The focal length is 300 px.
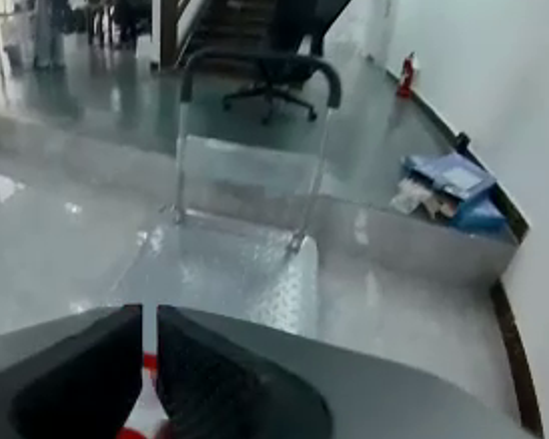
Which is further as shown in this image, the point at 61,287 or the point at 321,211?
the point at 321,211

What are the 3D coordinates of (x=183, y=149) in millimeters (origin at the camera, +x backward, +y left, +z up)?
(-1001, 306, 240)

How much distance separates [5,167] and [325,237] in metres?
1.974

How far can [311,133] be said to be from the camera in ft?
6.279

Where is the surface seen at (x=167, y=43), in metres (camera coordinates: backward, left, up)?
(-2.612, 0.991, 1.790)

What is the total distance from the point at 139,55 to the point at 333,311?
12.394 ft

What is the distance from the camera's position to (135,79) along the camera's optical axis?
7.901 ft

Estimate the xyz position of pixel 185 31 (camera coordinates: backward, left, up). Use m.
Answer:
(-2.891, 0.878, 2.105)

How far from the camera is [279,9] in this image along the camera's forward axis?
1447mm

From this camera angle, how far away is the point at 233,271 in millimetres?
1049

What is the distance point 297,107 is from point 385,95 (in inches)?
54.90

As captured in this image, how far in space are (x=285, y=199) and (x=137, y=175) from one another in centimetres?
77.6

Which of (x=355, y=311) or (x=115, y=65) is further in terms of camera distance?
(x=115, y=65)

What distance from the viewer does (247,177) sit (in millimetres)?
1063

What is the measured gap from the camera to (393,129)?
2.281 meters

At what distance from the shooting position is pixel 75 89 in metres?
2.013

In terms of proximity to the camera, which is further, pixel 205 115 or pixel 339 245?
pixel 205 115

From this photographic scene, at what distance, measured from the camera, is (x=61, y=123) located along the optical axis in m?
1.461

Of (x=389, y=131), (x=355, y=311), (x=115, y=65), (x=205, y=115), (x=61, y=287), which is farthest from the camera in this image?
(x=115, y=65)

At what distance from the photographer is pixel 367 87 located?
3.334 meters

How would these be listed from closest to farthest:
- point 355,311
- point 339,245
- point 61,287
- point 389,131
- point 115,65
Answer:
point 61,287
point 355,311
point 339,245
point 389,131
point 115,65

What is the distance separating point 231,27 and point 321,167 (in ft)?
9.798

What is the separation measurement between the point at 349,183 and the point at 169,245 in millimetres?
886
